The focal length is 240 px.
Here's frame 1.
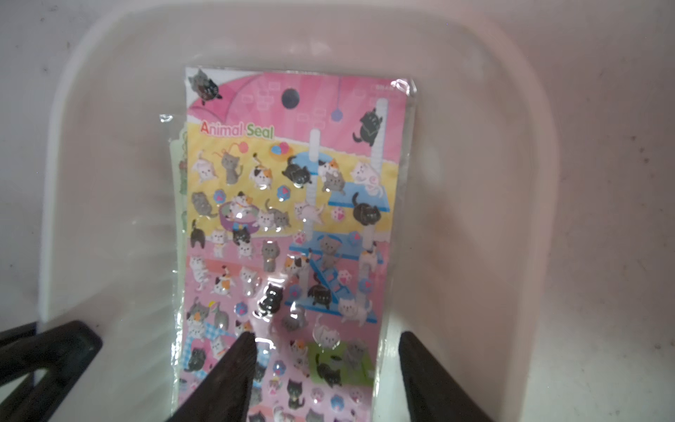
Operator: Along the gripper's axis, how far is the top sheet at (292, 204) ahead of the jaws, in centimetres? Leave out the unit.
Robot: 3.7
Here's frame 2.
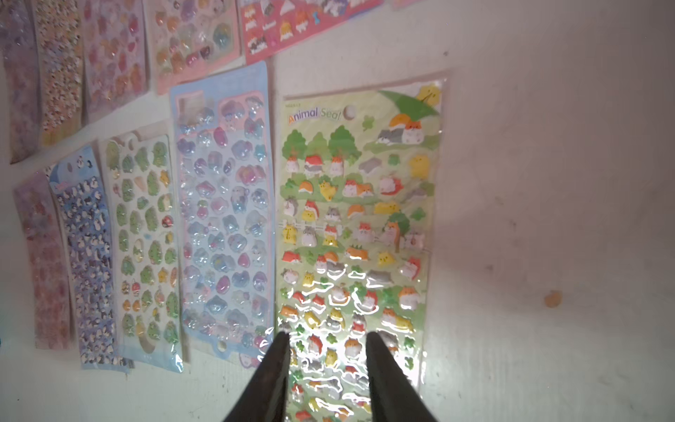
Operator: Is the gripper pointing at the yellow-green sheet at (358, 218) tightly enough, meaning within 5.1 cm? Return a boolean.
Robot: True
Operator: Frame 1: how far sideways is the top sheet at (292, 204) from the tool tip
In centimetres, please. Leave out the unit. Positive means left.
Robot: +1.8
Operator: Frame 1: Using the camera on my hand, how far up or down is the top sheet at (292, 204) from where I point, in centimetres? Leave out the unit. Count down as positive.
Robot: -4.1
